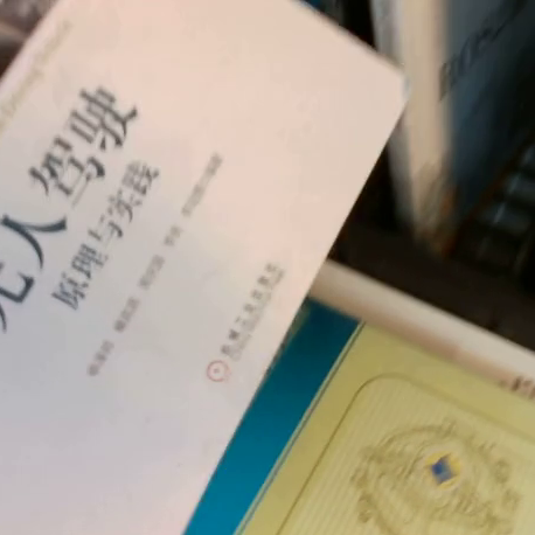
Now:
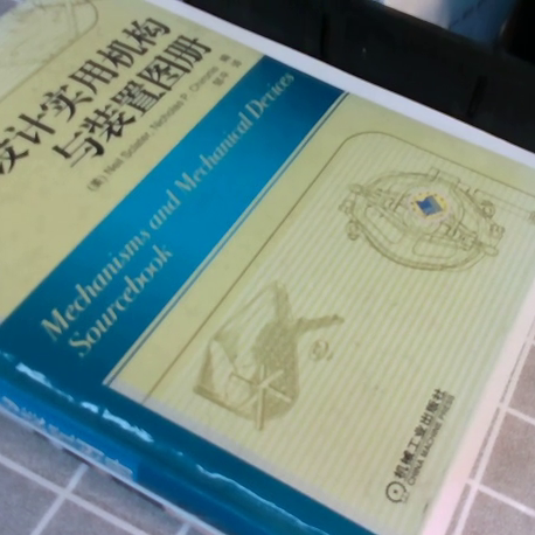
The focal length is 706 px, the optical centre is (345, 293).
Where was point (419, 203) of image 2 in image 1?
[432, 468]
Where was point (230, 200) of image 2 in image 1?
[243, 476]
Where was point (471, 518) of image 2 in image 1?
out of view
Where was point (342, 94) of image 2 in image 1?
[359, 325]
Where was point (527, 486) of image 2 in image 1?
out of view
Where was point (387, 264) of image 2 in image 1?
out of view
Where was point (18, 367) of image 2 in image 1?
out of view
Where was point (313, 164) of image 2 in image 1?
[325, 424]
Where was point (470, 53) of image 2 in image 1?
[483, 290]
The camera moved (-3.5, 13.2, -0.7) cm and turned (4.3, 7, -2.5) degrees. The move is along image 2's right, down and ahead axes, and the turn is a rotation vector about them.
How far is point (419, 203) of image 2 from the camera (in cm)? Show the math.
Same point in image 1: (432, 468)
Lens distortion: small
Corrected for the turn = (432, 468) rotated by (-4.3, -7, 2.5) degrees = (337, 526)
Disparity in y = 526 − 203 = 323 px
Pixels from centre = 526 − 293 = 233 px
Depth = (focal length × move down − pixels from centre × move ahead) ÷ disparity = (706 × 13.2 − 233 × (-0.7)) ÷ 323 = (9319.2 − (-163.1)) ÷ 323 = 9482.3 ÷ 323 = 29.4 cm
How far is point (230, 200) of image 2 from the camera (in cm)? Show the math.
Same point in image 1: (243, 476)
Lens distortion: small
Corrected for the turn = (243, 476) rotated by (-4.3, -7, 2.5) degrees = (140, 533)
Disparity in y = 533 − 200 = 333 px
Pixels from centre = 533 − 293 = 240 px
Depth = (focal length × move down − pixels from centre × move ahead) ÷ disparity = (706 × 13.2 − 240 × (-0.7)) ÷ 333 = (9319.2 − (-168)) ÷ 333 = 9487.2 ÷ 333 = 28.5 cm
